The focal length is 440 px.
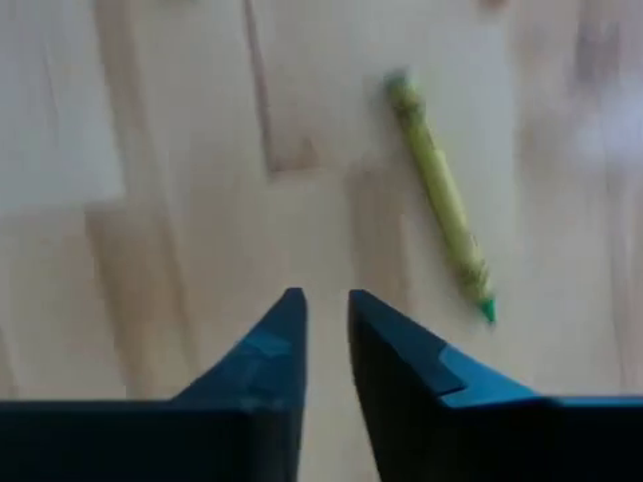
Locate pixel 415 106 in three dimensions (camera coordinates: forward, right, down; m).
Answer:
(0.149, 0.031, -0.045)

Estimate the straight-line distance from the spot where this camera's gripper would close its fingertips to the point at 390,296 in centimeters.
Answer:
4.9

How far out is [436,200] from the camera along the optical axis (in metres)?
0.154

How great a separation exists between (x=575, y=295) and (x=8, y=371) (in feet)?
0.651

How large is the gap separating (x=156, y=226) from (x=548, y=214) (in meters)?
0.138

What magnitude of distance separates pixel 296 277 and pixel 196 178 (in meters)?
0.046

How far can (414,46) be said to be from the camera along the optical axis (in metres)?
0.146

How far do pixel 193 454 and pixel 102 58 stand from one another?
12.8cm

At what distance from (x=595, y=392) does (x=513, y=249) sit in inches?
2.79

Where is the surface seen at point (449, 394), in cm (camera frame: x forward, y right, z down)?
(6.1, 1.8, 2.1)

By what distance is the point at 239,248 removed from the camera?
5.56 inches

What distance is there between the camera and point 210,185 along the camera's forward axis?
0.449ft

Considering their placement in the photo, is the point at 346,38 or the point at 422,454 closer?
the point at 422,454

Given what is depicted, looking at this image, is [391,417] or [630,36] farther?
[630,36]

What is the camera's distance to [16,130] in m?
0.123

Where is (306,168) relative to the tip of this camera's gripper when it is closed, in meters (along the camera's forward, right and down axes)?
(0.033, -0.009, -0.042)

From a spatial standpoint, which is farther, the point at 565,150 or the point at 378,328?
the point at 565,150

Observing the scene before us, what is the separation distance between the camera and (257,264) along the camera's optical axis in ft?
0.469

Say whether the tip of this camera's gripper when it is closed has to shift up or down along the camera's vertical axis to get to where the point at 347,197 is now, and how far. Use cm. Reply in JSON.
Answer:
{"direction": "up", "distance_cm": 3.3}

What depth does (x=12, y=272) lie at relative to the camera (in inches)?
4.99

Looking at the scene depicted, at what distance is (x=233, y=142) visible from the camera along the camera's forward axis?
5.39 inches

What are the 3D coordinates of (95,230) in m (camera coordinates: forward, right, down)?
(0.131, -0.070, -0.003)

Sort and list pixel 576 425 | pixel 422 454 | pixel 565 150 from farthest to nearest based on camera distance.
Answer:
pixel 565 150, pixel 422 454, pixel 576 425

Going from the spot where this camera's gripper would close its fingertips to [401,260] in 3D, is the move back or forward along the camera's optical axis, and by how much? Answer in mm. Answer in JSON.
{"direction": "forward", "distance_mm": 44}

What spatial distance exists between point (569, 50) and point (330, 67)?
0.088 meters

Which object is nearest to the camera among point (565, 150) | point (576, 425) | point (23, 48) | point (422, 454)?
point (576, 425)

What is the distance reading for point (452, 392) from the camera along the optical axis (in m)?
0.062
